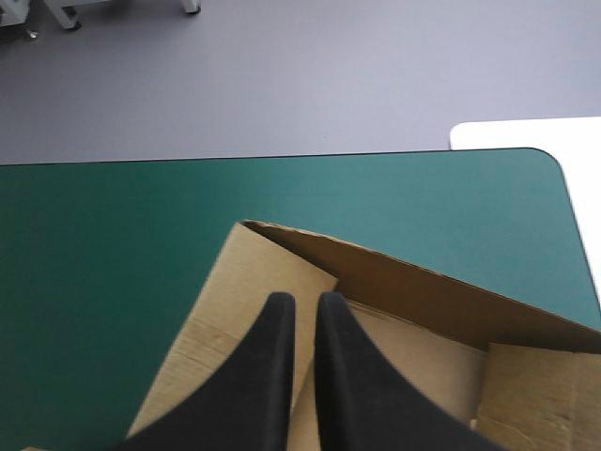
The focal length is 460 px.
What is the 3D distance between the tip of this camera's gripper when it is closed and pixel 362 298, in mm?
297

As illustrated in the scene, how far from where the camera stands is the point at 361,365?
0.08 metres

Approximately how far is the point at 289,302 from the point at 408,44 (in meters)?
0.60

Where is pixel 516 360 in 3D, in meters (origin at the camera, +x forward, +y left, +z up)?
(0.348, -0.162, -0.117)

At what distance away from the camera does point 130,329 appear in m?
0.47

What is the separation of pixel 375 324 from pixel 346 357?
1.155ft

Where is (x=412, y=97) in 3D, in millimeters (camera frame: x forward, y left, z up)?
(592, -144, 135)

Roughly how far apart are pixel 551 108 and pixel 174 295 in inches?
18.87

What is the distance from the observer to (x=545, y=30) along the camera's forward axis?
61.7cm

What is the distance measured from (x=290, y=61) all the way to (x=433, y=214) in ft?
1.03

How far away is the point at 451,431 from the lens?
2.51 inches

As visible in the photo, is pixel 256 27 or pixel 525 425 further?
pixel 256 27

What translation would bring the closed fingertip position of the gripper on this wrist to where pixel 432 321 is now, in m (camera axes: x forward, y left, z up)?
(0.265, -0.109, -0.066)

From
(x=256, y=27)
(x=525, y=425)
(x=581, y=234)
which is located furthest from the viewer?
(x=256, y=27)

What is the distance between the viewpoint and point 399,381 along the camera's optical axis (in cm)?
7.9

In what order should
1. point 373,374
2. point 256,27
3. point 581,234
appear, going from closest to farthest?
point 373,374, point 581,234, point 256,27

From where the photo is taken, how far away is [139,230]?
526 millimetres

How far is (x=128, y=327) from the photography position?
470mm

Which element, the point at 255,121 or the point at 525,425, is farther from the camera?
the point at 255,121

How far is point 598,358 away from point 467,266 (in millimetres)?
167

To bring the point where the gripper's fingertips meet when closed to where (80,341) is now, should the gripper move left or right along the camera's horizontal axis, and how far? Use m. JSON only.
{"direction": "left", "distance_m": 0.222}

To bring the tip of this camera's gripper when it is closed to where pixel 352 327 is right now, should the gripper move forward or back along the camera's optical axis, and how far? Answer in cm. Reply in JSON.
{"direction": "back", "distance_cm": 2.4}

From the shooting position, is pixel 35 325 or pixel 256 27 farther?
pixel 256 27

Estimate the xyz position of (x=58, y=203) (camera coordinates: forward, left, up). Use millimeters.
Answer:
(563, 290, 0)

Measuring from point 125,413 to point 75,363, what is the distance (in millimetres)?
77

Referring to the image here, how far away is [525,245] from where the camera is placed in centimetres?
45.2

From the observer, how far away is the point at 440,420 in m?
0.07
